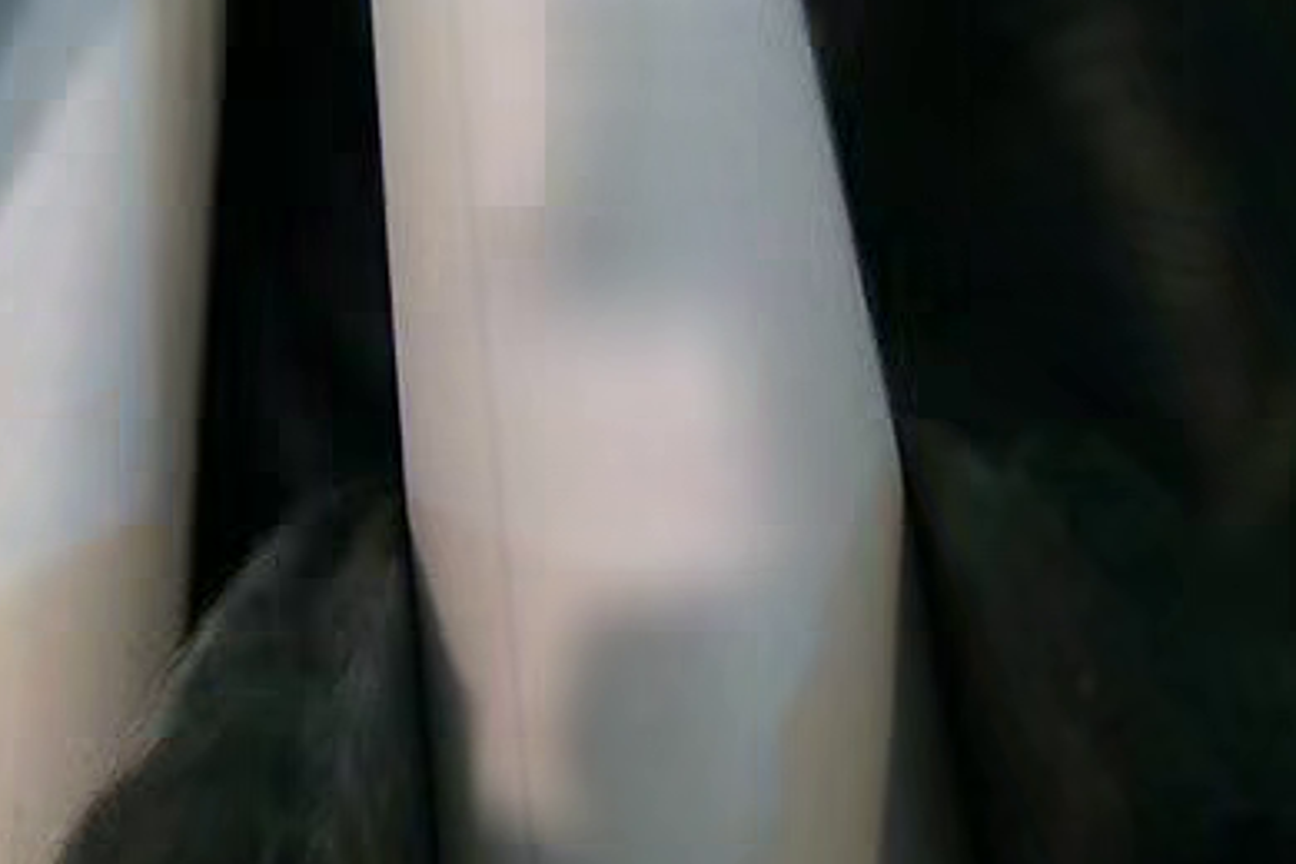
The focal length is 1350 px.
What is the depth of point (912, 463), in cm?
8.5
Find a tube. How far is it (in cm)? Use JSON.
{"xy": [652, 466], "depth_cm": 8.2}
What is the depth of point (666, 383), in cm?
8.4
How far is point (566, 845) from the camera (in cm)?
7.6
